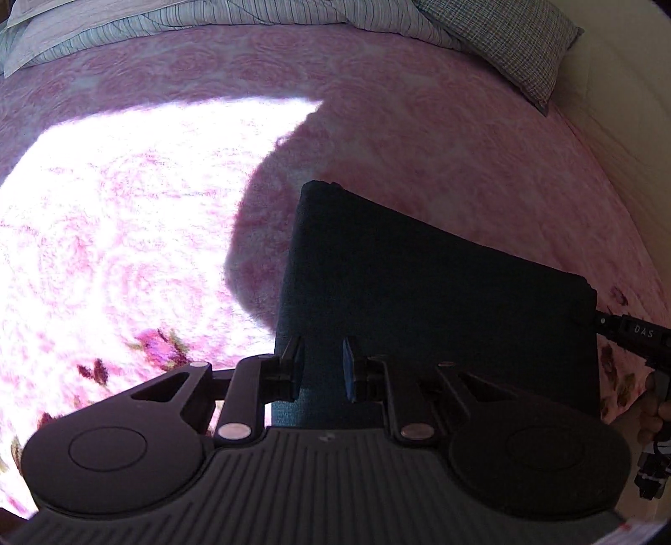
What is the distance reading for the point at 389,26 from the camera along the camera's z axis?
0.513 meters

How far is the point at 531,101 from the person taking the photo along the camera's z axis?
55.5cm

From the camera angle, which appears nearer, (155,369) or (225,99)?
(155,369)

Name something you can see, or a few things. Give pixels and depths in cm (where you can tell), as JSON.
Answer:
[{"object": "pink floral bed cover", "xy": [419, 146], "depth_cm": 38.1}, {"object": "pale wall", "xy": [620, 138]}, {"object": "checked pillow", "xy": [511, 42], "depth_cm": 46.8}, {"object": "striped duvet", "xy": [211, 13]}]

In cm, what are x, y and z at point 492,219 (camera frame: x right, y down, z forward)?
(20.5, -7.0, 34.5)

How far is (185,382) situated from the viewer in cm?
8.3

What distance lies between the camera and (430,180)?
355 millimetres

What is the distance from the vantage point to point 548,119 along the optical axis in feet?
1.782

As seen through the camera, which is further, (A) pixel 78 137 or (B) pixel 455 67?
(B) pixel 455 67

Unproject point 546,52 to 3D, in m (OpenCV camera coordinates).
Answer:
(0.524, -0.537, 0.459)

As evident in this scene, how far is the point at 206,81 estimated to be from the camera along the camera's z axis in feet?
1.238

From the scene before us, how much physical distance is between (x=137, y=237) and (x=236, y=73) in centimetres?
31.3

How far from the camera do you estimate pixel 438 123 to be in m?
0.416

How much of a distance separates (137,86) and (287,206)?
0.349 m

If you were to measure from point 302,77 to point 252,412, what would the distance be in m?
0.482

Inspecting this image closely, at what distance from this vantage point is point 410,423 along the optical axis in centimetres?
6.5

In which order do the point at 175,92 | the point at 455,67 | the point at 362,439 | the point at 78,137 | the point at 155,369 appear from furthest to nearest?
the point at 455,67 > the point at 175,92 > the point at 78,137 > the point at 155,369 > the point at 362,439

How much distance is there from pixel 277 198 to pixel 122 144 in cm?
22.1
